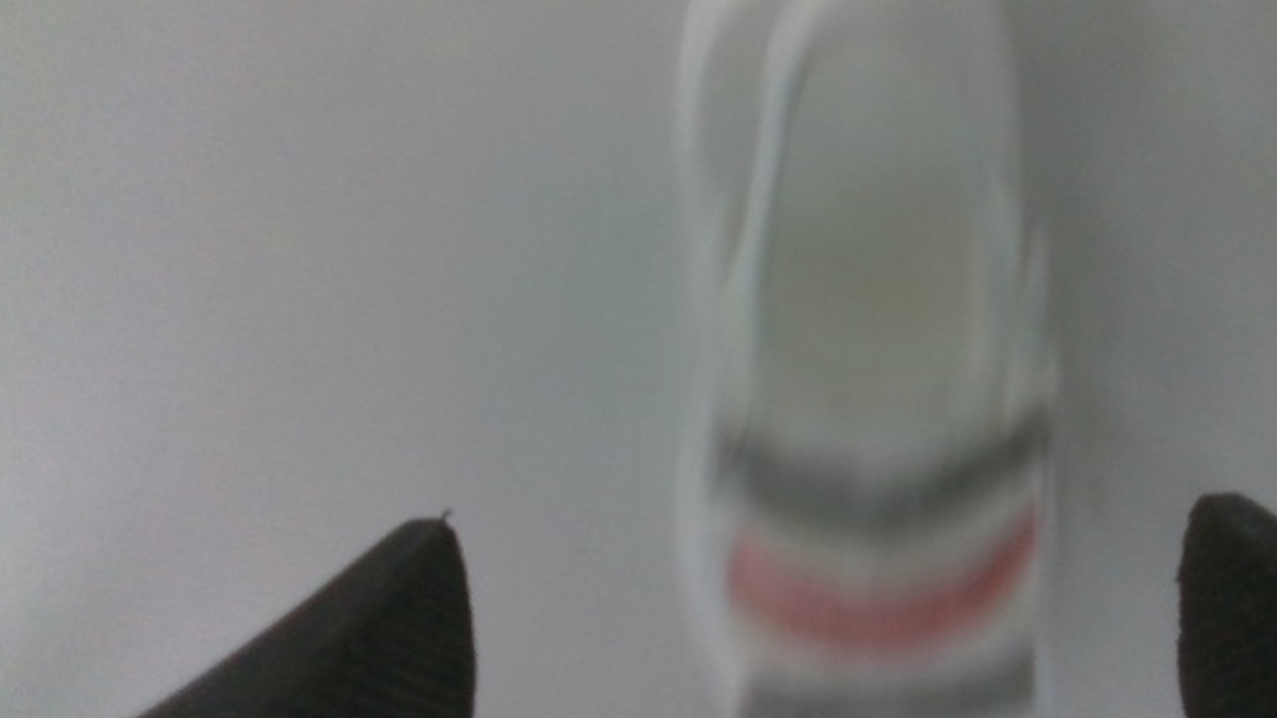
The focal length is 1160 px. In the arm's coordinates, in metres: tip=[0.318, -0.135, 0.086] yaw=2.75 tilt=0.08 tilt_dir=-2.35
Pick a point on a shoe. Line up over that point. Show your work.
Shoe: pixel (866, 317)
Going straight down, the gripper lands at: (810, 370)
Error right in the picture ≈ 0.009 m
Error up in the picture ≈ 0.008 m
Picture right, in the arm's axes = (cos(yaw), sin(yaw)) = (cos(2.75), sin(2.75)) = (-0.924, 0.382)
Picture up, in the arm's axes = (-sin(yaw), cos(yaw)) = (-0.382, -0.924)
Move = error right * picture right + error up * picture up = 0.009 * (-0.924, 0.382) + 0.008 * (-0.382, -0.924) = (-0.011, -0.004) m
New position = tip + move = (0.318, -0.135) + (-0.011, -0.004) = (0.307, -0.139) m
Length of the move = sqrt((-0.011)^2 + (-0.004)^2) = 0.012 m
Lined up before moving (within 0.02 m)? 0.012 < 0.02, so yes
